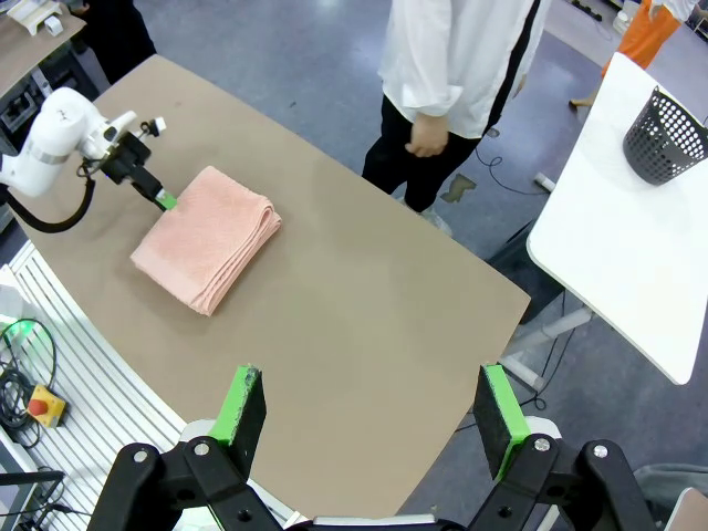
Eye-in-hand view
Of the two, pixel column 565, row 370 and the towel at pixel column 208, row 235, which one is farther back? Pixel column 565, row 370
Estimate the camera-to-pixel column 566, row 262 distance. 829 mm
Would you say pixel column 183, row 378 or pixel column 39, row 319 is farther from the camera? Pixel column 39, row 319
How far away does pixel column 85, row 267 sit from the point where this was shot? 714 mm
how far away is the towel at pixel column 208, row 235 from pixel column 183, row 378 268 mm
